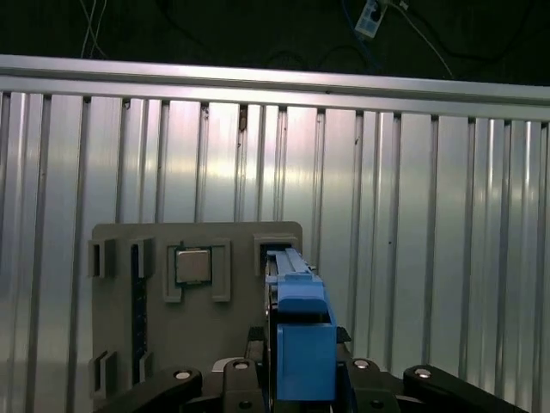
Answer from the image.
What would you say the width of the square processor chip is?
Probably around 3.3 cm.
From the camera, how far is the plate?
I'd say 33.5 cm.
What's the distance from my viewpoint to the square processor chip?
Somewhere near 32.8 cm.
